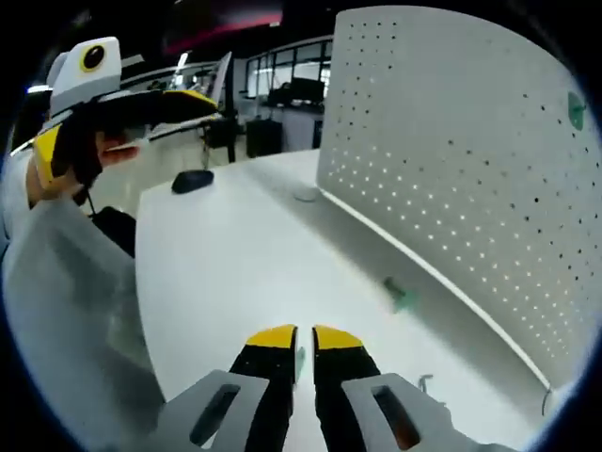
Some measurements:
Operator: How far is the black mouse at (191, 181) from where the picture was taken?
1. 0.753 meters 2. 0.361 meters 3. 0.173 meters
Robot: 2
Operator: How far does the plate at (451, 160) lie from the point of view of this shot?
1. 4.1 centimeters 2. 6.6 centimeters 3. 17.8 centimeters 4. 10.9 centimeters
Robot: 3
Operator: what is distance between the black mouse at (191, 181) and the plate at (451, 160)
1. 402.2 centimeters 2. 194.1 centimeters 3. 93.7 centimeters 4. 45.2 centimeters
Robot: 4
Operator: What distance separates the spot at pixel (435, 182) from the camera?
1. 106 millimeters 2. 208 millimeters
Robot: 2
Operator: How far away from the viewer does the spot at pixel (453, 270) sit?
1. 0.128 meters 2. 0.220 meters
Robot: 2
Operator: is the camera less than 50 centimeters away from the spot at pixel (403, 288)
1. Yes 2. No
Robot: 1
